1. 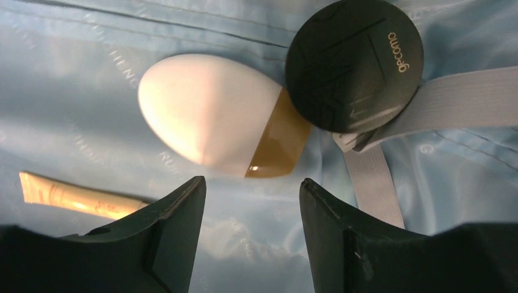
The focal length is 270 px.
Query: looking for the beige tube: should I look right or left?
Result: Left
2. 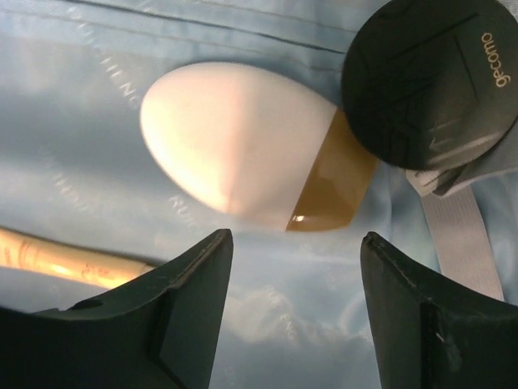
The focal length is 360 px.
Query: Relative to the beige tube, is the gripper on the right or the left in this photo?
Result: Right
